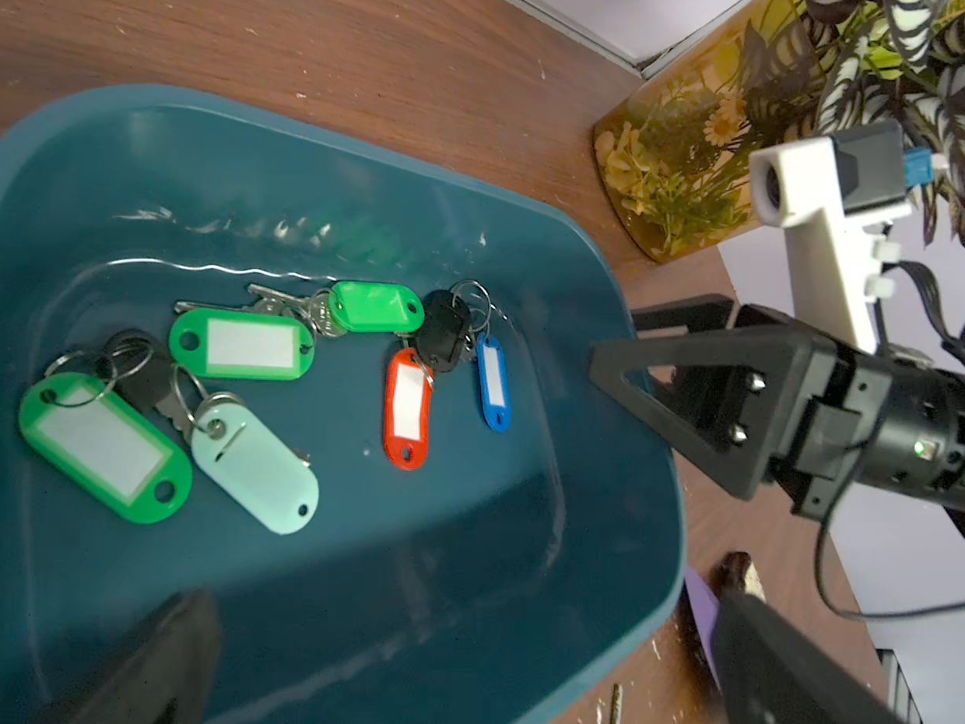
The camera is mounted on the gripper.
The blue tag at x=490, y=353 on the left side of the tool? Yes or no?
no
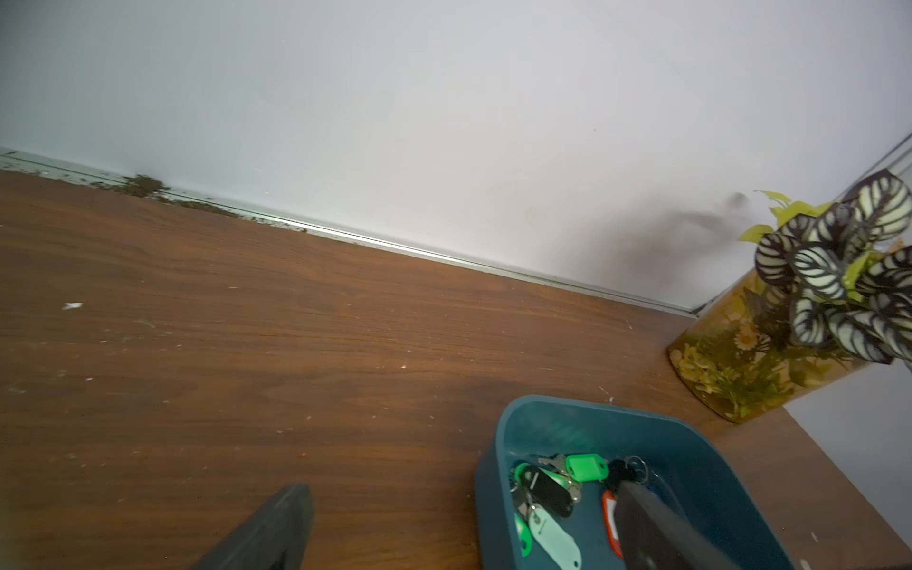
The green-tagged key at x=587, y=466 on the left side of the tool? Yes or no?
no
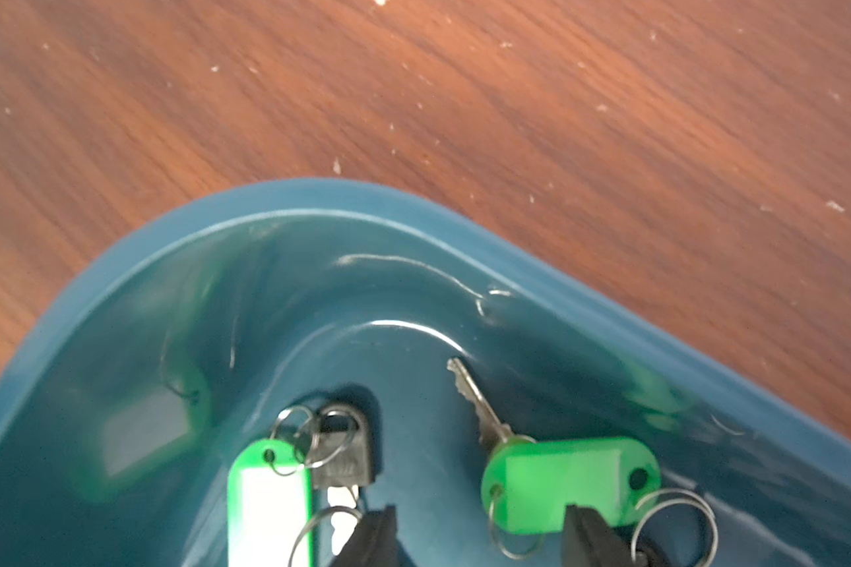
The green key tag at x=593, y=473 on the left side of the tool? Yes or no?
no
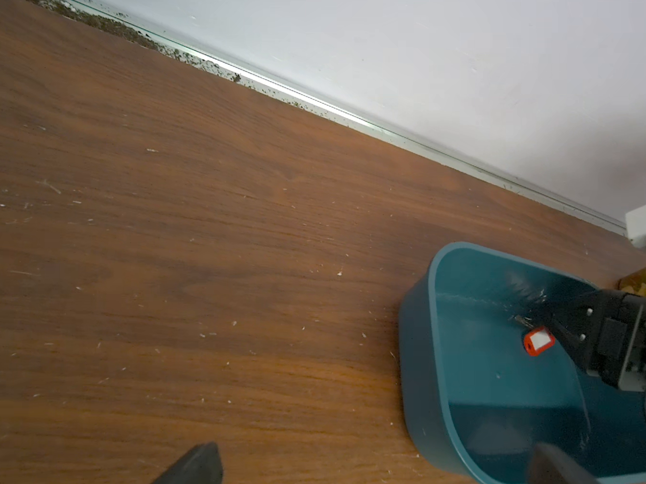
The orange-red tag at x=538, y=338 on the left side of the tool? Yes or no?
no
